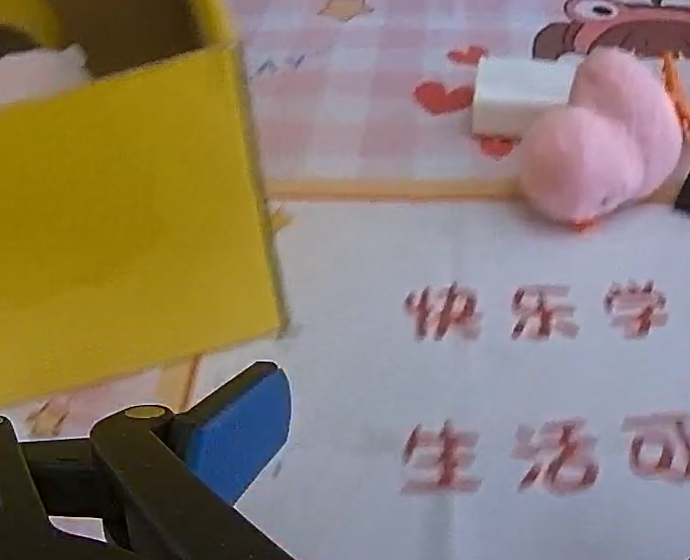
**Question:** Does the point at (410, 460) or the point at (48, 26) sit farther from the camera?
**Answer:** The point at (48, 26)

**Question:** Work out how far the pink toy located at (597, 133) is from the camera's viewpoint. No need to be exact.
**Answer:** 28 cm

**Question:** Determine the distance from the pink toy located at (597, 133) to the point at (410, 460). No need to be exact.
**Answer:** 15 cm

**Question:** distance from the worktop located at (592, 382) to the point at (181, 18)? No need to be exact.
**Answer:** 29 cm

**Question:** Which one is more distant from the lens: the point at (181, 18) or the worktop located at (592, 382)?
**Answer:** The point at (181, 18)

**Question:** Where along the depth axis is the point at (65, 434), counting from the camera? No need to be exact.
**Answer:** 25 cm

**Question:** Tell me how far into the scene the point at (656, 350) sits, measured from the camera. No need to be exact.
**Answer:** 26 cm

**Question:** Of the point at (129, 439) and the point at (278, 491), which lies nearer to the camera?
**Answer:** The point at (129, 439)

